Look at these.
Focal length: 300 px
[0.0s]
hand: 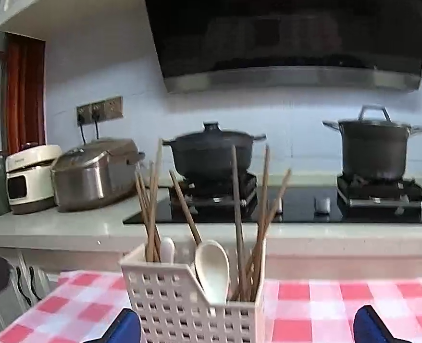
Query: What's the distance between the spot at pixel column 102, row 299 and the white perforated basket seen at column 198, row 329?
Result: 12.0 inches
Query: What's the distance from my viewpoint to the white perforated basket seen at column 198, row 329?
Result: 11.2 inches
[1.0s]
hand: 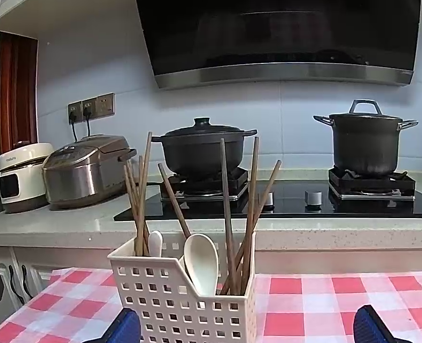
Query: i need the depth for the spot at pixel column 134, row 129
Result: 47.7 inches
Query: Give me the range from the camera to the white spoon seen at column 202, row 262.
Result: 12.0 inches
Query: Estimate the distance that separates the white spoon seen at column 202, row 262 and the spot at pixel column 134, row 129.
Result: 39.2 inches
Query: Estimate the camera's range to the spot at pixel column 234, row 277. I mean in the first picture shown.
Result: 13.4 inches
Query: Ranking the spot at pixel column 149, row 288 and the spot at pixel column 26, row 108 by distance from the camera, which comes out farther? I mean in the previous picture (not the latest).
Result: the spot at pixel column 26, row 108
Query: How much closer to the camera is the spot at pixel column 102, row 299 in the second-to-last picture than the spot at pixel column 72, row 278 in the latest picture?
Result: 3.2 inches
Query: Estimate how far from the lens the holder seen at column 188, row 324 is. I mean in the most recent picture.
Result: 11.2 inches
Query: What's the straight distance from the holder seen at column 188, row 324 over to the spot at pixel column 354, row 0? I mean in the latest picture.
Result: 38.0 inches
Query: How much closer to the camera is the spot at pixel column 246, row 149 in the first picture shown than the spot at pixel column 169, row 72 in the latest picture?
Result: 8.5 inches
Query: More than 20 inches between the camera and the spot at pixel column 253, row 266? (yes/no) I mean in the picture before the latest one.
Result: no
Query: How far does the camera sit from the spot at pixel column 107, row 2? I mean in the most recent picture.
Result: 46.1 inches
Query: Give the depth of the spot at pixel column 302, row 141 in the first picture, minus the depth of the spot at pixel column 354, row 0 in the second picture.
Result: 12.3 inches
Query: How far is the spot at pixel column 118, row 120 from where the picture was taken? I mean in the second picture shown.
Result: 48.1 inches
